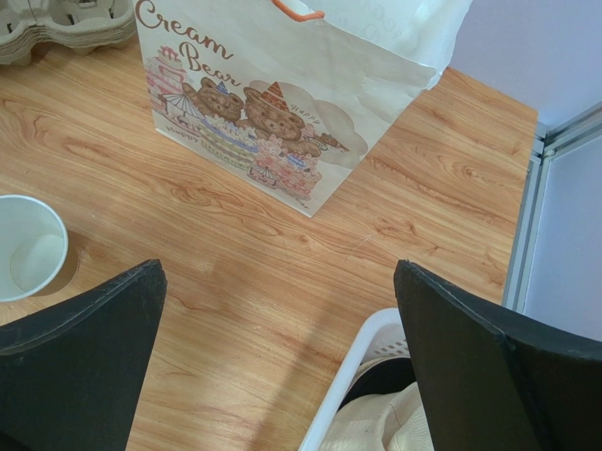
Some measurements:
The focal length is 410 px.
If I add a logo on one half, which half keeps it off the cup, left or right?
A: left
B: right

B

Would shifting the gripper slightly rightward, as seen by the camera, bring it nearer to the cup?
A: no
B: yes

A

